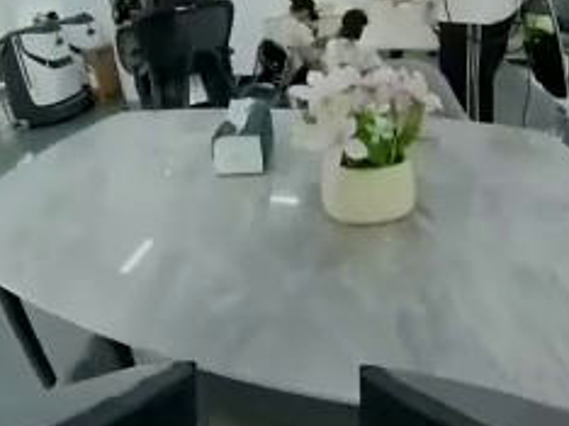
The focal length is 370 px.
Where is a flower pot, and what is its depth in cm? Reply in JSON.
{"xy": [370, 188], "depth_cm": 43.7}
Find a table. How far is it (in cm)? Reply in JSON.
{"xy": [312, 276], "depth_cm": 39.6}
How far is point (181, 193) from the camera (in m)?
0.579
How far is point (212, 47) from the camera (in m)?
1.848
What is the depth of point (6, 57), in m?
3.136
